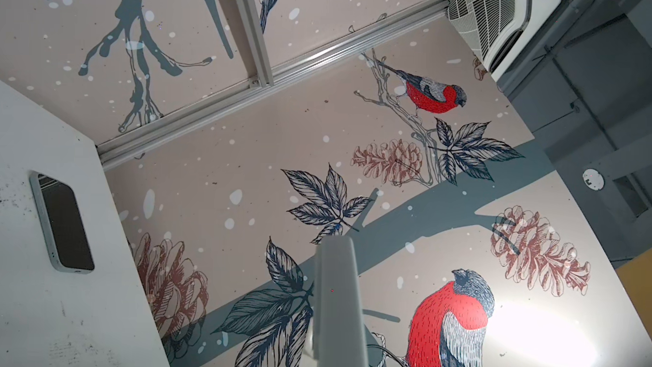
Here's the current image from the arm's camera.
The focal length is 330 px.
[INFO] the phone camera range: 50.2 centimetres.
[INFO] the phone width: 6.1 centimetres.
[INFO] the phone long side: 15.4 centimetres.
